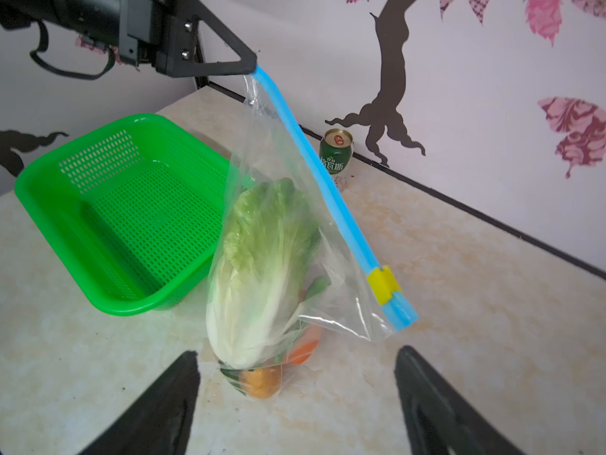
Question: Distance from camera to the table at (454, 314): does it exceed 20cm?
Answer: yes

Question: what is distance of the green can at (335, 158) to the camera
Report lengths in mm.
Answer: Around 470mm.

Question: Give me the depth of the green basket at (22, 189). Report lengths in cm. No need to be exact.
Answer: Depth: 39cm.

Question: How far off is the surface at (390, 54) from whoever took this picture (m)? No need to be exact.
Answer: It's roughly 0.49m from the lens.

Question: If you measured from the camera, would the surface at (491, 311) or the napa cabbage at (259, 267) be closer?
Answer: The napa cabbage at (259, 267) is closer to the camera.

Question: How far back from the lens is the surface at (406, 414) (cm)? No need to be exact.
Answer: Somewhere near 9cm.

